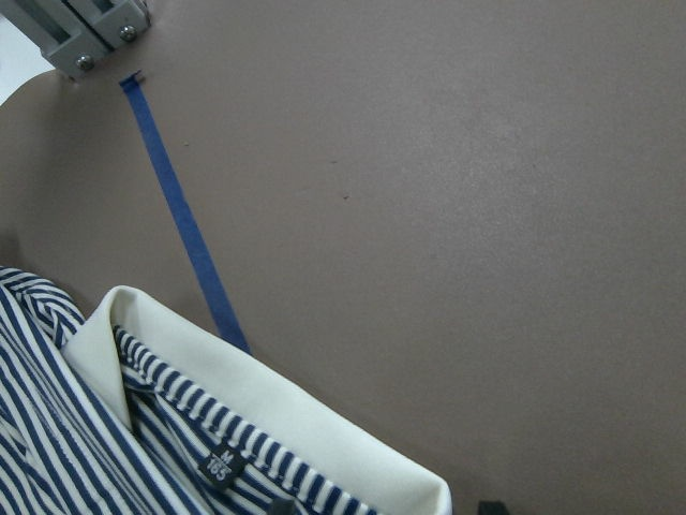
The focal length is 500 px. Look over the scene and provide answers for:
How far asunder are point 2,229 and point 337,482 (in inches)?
9.95

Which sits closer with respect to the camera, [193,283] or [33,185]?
[193,283]

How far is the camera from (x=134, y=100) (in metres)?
0.300

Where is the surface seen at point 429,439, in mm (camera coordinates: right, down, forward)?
(30, 66, 177)

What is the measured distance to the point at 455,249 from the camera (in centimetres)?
20.2

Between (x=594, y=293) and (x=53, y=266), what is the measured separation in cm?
26.4

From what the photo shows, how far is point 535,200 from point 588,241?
26 millimetres

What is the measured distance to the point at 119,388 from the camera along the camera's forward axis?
0.208 metres

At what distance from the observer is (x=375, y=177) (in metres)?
0.227

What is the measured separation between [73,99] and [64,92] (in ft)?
0.036

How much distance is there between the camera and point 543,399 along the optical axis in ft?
0.560

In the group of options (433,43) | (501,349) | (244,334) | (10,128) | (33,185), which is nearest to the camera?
(501,349)

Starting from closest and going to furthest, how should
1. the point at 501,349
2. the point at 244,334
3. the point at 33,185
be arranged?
the point at 501,349 → the point at 244,334 → the point at 33,185

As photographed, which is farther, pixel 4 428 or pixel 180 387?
pixel 4 428

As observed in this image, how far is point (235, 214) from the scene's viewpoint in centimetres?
24.3

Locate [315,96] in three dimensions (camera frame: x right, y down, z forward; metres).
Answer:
(-0.015, -0.083, 0.257)

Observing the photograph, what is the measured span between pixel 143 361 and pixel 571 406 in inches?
6.50

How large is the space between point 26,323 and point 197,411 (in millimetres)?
106

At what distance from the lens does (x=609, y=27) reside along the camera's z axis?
21.9 centimetres

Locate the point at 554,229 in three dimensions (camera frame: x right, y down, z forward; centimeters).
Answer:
(8.2, -1.0, 19.2)

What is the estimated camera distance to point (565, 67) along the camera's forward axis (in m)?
0.218

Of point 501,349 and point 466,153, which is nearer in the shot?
point 501,349

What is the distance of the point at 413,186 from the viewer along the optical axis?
0.219m
